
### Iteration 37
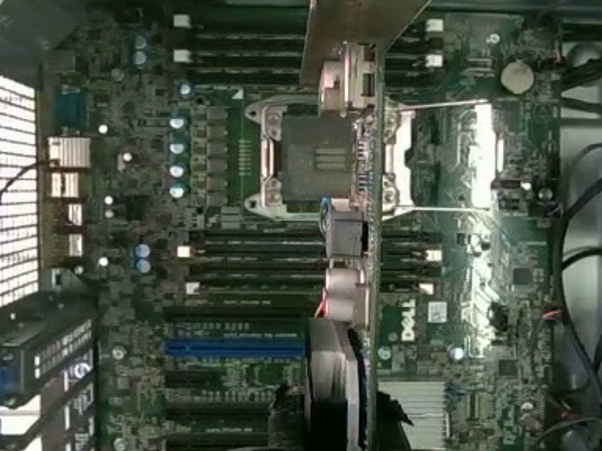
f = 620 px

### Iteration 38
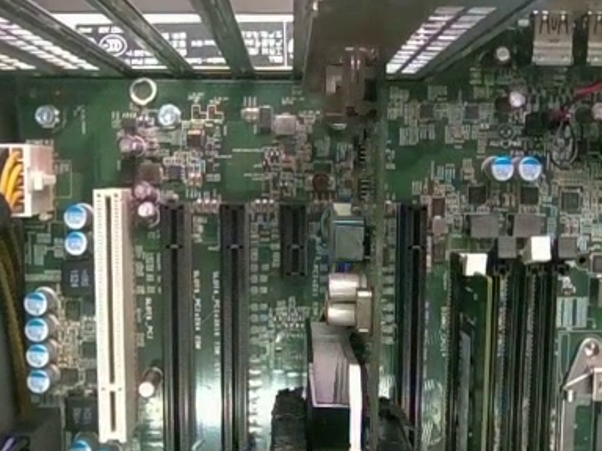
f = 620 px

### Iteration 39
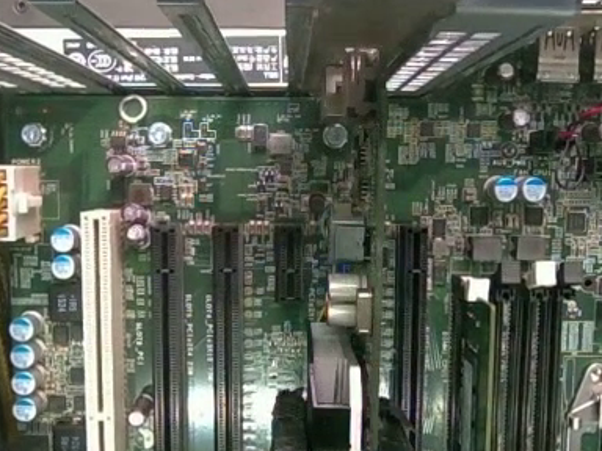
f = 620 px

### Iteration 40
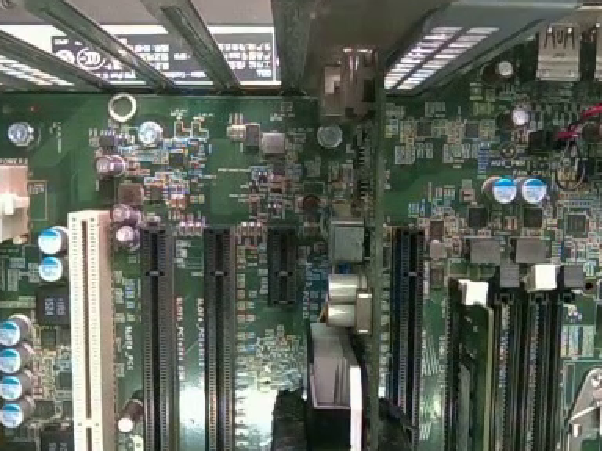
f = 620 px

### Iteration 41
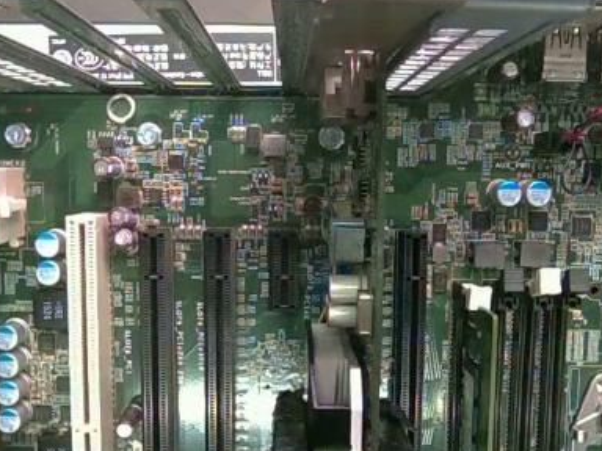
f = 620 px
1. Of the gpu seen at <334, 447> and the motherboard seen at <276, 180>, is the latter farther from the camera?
Yes.
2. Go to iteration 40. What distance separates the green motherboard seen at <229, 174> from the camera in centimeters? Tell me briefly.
20.2 cm.
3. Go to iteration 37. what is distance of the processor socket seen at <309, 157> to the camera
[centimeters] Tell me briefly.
Around 37.5 cm.
